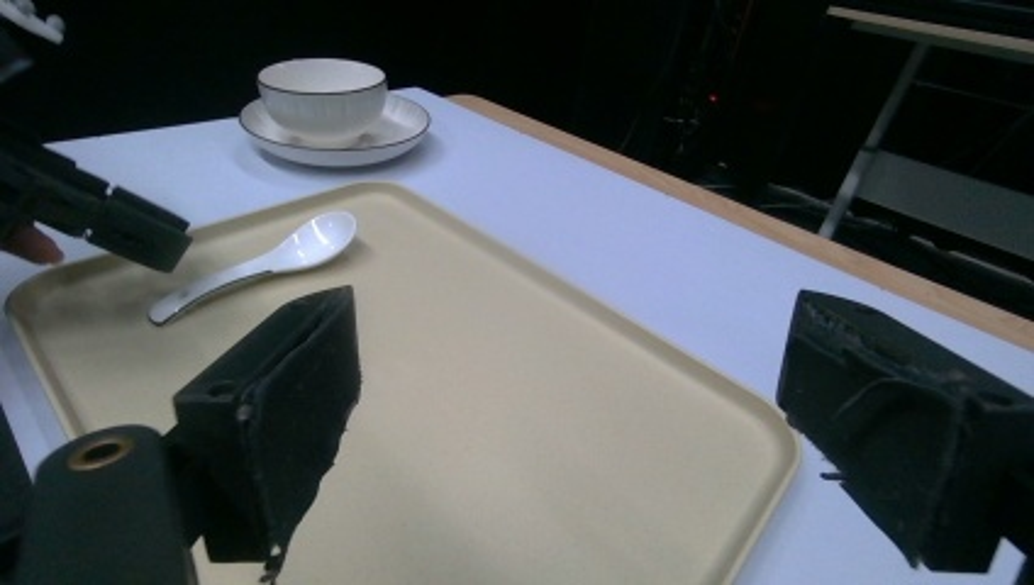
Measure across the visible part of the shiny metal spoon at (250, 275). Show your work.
Real size ≈ 13.3 cm
Endpoints: (161, 323), (355, 221)
Size in pixels = √((355 - 161)² + (323 - 221)²) = 219 px
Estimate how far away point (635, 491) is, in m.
0.247
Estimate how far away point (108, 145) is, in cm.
47.9
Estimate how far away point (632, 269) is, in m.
0.407
